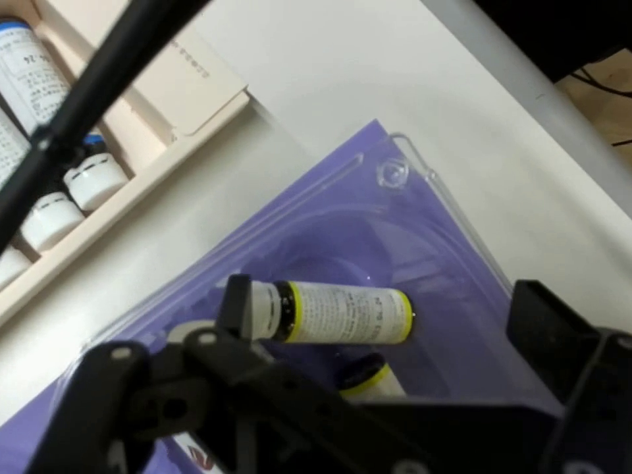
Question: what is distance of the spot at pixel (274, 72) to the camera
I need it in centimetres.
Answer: 23.0 centimetres

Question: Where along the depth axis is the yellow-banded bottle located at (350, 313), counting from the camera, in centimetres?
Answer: 19.0 centimetres

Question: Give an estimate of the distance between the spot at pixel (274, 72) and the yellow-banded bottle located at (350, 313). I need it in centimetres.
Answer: 12.0 centimetres

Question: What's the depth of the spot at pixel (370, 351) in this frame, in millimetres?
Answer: 219 millimetres

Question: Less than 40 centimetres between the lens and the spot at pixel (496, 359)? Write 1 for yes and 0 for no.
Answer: 1

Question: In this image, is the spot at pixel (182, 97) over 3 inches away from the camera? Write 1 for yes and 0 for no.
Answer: 1

